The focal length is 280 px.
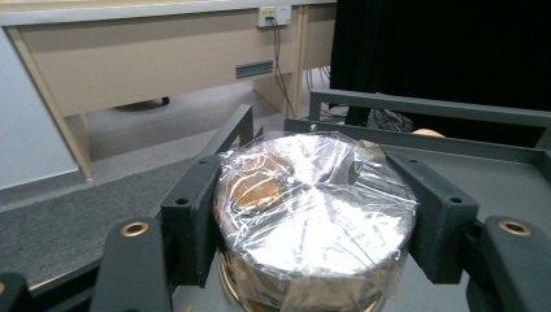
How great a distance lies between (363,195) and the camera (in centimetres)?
7.7

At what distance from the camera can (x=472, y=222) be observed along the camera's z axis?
70 mm

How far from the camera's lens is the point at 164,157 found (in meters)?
1.627

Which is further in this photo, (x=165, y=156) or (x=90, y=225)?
(x=165, y=156)

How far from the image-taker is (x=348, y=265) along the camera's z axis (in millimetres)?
62

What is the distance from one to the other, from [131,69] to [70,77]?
0.234m

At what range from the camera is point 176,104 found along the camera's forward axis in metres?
2.172

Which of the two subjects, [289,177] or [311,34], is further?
[311,34]

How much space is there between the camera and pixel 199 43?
4.388ft

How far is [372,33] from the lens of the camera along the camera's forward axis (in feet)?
3.964

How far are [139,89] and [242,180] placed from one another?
4.676 feet

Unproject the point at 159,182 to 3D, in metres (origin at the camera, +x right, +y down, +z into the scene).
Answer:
(-0.611, 0.137, 1.479)

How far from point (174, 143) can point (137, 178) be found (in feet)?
1.115

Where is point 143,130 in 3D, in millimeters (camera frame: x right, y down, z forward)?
(-868, -171, 1851)

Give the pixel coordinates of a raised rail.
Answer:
[429, 108]

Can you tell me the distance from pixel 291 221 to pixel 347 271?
17mm

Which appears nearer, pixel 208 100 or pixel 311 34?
pixel 311 34

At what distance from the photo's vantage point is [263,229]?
7.0cm

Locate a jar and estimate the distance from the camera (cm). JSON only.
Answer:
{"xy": [312, 220], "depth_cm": 7.1}
